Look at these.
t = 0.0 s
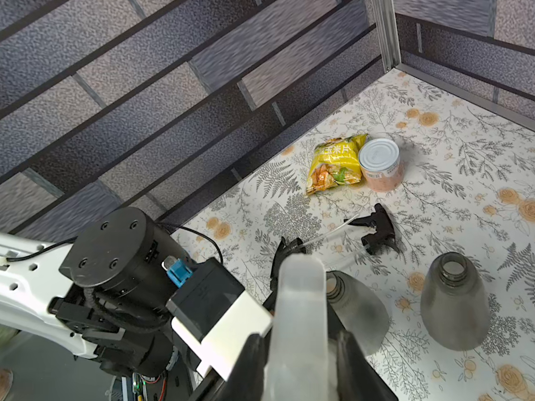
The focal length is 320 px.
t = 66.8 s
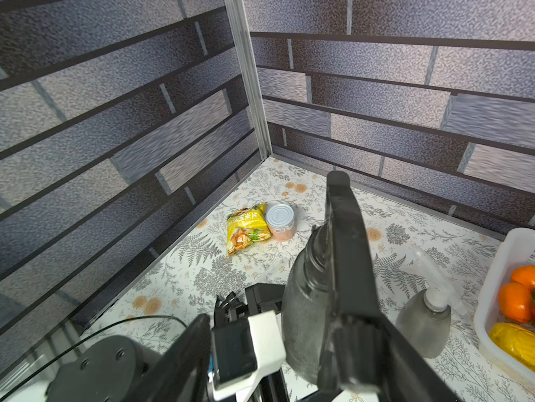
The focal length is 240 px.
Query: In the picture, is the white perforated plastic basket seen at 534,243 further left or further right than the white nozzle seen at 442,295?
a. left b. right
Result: b
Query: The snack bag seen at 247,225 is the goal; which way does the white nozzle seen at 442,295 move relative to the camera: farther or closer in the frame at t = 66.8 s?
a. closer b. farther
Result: b
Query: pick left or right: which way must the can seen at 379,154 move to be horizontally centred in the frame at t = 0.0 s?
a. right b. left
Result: b
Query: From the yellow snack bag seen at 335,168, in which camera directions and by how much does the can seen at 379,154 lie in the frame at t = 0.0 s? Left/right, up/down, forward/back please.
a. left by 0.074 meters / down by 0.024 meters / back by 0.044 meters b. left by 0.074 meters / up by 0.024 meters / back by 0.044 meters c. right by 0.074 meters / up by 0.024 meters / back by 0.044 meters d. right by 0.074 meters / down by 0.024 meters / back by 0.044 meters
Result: c
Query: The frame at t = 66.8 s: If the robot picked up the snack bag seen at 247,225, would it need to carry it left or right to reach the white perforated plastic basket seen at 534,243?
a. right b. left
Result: a
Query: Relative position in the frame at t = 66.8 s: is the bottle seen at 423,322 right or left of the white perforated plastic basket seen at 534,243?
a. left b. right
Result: a
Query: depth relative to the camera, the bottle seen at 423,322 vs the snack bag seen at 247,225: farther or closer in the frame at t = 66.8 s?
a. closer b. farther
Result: a
